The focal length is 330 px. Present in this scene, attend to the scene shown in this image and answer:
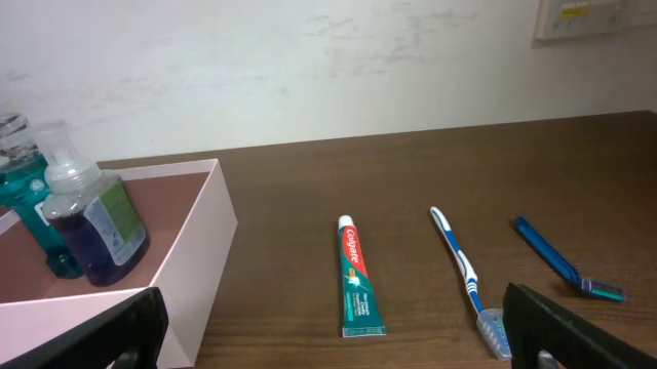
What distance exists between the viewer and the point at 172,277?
245 mm

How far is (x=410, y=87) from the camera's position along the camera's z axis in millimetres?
582

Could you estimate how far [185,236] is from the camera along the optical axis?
10.67 inches

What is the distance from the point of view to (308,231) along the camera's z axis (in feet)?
1.300

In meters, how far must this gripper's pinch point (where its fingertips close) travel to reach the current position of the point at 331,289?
0.231

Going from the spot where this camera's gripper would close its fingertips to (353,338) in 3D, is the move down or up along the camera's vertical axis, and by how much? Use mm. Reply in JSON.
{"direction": "down", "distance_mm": 92}

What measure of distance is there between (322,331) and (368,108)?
0.422 m

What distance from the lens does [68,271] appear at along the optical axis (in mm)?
348

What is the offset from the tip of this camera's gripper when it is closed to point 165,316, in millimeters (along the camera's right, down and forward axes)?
(-46, 4, 2)

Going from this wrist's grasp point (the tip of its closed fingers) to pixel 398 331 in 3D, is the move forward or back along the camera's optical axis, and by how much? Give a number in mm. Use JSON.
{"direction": "forward", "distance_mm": 176}

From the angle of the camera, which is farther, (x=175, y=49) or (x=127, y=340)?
(x=175, y=49)

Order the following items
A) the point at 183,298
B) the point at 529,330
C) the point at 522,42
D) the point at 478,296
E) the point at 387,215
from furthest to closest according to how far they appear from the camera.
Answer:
the point at 522,42
the point at 387,215
the point at 478,296
the point at 183,298
the point at 529,330

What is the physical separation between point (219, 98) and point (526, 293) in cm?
59.7

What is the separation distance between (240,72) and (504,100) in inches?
18.44

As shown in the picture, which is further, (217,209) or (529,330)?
(217,209)

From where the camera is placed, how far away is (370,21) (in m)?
0.528

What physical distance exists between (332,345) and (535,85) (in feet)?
1.850

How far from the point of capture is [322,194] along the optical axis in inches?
18.27

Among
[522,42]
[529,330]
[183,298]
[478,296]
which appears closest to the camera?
[529,330]

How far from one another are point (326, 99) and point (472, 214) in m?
0.324

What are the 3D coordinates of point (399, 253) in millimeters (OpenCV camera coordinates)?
(78, 74, 348)

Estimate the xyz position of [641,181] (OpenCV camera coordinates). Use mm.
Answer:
(395, -2, 413)

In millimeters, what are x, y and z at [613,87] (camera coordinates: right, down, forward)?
(503, -167, 576)

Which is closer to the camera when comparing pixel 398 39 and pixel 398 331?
pixel 398 331

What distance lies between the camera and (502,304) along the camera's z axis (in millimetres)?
84

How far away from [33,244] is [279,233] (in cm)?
25.2

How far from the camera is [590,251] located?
1.058 ft
